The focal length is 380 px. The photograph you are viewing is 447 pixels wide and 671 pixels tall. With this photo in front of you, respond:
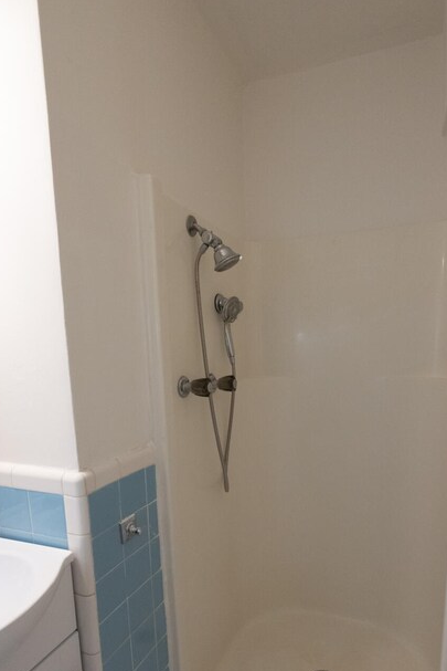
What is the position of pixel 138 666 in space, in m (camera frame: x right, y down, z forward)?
(-0.24, 0.92, 0.91)

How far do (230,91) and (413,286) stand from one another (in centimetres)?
110

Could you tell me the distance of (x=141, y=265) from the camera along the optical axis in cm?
113

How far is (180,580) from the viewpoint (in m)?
1.10

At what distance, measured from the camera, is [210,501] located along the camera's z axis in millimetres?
1363

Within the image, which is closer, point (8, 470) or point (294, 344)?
point (8, 470)

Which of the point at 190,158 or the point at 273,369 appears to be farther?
the point at 273,369

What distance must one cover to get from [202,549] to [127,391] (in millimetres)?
700

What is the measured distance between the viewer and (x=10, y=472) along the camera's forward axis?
0.91 meters

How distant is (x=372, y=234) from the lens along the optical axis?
161 centimetres

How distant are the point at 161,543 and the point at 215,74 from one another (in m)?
1.70

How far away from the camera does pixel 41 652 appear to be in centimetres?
70

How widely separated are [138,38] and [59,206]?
0.62m

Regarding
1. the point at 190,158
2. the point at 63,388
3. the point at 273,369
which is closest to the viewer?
the point at 63,388

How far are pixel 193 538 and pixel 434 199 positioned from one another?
156 cm

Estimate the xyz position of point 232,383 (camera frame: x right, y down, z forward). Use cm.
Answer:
(4, 19, 138)

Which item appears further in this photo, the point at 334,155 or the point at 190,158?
the point at 334,155

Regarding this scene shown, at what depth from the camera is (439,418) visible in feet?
4.50

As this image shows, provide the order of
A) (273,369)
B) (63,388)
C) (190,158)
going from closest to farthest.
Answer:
(63,388)
(190,158)
(273,369)

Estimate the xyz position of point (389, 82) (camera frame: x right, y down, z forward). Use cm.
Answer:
(65, -94, 165)

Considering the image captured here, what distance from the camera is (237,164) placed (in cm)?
184

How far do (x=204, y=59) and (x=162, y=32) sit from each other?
287 millimetres

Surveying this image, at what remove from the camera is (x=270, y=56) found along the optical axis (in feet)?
5.73
